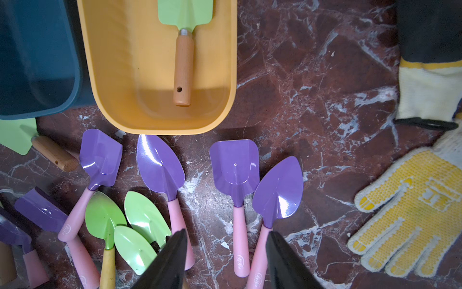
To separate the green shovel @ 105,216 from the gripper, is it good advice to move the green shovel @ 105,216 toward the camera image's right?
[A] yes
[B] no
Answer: B
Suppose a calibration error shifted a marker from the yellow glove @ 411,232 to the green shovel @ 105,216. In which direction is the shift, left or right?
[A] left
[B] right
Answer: A
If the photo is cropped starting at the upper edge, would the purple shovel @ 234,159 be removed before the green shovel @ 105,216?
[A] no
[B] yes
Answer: B
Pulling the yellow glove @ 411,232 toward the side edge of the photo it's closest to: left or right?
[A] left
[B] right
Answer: B
